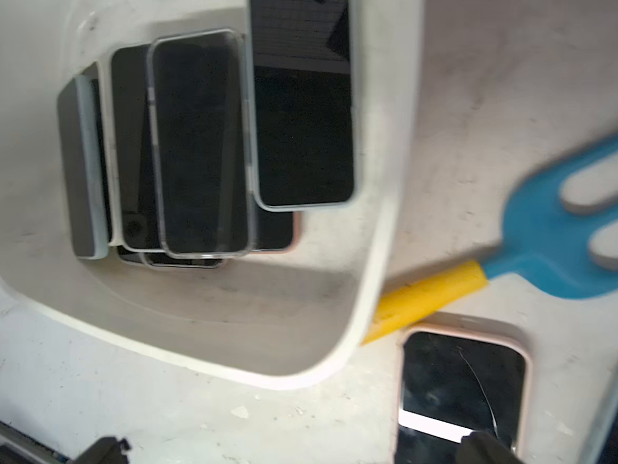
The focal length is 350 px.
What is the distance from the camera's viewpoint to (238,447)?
30.4cm

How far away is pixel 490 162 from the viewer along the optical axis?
0.737 ft

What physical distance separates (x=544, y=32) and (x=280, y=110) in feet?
0.530

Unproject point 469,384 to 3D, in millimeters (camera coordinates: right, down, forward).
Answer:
(100, 90, 223)

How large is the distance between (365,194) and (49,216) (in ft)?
1.034

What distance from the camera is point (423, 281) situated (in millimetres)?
233

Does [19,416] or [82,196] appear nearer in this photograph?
[82,196]

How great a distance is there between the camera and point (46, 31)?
1.056ft

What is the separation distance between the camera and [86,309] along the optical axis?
28.2 cm

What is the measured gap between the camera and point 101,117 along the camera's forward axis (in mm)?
307

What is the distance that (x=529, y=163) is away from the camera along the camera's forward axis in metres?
0.217

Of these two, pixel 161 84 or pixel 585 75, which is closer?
pixel 585 75

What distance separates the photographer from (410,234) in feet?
0.798

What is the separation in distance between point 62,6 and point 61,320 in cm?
26.0

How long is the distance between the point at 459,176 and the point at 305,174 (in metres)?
0.101

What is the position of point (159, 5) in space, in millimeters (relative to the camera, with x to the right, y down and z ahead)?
(-131, -182, 311)

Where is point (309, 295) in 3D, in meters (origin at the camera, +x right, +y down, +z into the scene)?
(-0.001, 0.046, 0.271)

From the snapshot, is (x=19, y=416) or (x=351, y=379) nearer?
(x=351, y=379)

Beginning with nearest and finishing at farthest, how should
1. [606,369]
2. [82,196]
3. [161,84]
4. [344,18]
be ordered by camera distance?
1. [606,369]
2. [344,18]
3. [161,84]
4. [82,196]

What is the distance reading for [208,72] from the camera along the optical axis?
264 millimetres

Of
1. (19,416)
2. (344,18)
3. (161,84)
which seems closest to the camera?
(344,18)

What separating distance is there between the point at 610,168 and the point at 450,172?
7.9cm

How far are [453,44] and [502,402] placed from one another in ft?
0.677
